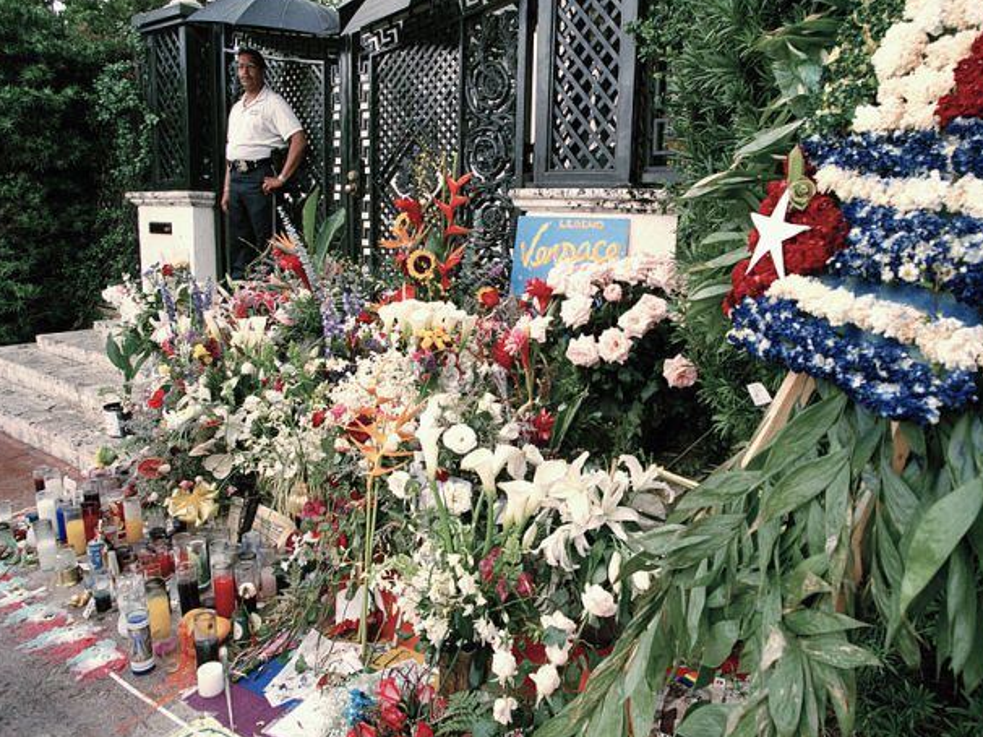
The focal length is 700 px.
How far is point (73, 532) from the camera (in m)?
3.24
